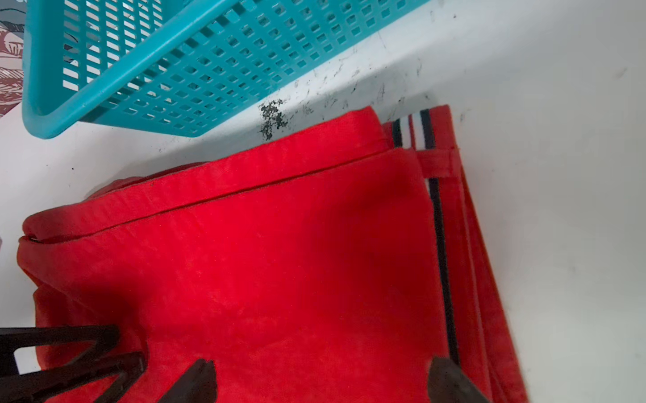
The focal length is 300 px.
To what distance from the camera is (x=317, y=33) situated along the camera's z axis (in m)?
0.191

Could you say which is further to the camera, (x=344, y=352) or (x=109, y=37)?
(x=109, y=37)

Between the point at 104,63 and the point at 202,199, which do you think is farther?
the point at 104,63

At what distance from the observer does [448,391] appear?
0.262ft

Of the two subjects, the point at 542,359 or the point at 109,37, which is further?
the point at 109,37

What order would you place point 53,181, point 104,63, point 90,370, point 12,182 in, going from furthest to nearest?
point 12,182, point 53,181, point 104,63, point 90,370

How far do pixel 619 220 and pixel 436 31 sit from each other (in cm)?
14.5

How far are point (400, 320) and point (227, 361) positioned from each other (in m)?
0.113

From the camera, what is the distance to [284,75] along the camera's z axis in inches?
8.75

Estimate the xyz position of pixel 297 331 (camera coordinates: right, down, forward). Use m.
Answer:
(-0.014, 0.068, 0.168)

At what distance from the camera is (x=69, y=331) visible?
21.5 cm

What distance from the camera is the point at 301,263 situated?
167mm

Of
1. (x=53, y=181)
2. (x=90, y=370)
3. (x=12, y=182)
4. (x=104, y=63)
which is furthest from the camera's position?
(x=12, y=182)

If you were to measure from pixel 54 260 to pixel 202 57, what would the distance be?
0.613ft

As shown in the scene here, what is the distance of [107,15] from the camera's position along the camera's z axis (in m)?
0.253

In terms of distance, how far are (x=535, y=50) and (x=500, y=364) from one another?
0.542 ft

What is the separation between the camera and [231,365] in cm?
18.6

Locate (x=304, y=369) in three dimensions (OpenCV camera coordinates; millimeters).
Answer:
(-10, 86, 164)

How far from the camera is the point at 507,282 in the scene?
15.9 centimetres

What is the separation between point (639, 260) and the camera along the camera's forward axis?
0.460ft

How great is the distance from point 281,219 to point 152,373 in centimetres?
15.6

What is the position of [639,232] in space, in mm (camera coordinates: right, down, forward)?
(150, 14, 142)

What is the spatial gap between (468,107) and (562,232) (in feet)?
0.270
